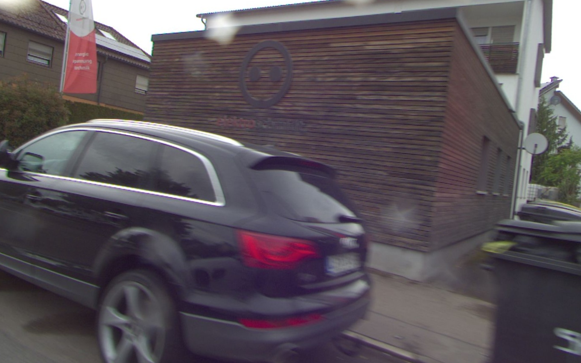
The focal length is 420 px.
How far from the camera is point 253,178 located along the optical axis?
274 centimetres

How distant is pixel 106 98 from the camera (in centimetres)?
2565

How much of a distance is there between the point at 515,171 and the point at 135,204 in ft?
49.9

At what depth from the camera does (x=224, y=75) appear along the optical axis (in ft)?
27.6

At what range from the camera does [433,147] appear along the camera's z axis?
608 centimetres

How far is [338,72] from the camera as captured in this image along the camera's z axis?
700 centimetres

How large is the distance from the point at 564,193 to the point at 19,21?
32488 mm

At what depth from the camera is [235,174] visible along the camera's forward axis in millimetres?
2783

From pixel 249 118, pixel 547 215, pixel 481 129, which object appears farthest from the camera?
pixel 481 129

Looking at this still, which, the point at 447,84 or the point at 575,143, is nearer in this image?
the point at 447,84

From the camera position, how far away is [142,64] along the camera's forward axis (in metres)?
27.6

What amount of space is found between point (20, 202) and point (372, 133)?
4.72 m

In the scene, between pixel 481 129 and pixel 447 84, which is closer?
pixel 447 84

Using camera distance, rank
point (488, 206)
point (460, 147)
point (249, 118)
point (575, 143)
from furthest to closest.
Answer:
point (575, 143), point (488, 206), point (249, 118), point (460, 147)

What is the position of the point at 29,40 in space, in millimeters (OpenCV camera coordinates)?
(-13303, -6917, 21817)

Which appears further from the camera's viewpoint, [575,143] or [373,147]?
[575,143]

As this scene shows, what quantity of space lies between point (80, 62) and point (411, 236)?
50.3ft

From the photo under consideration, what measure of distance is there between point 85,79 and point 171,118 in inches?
383

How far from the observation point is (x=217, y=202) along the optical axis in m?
2.70

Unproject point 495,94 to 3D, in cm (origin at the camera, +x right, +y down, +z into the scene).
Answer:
(476, -194, 953)

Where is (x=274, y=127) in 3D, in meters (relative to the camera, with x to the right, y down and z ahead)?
(-0.29, -0.94, 7.64)

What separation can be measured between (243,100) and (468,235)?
5.22 metres

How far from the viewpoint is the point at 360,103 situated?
6.76 meters
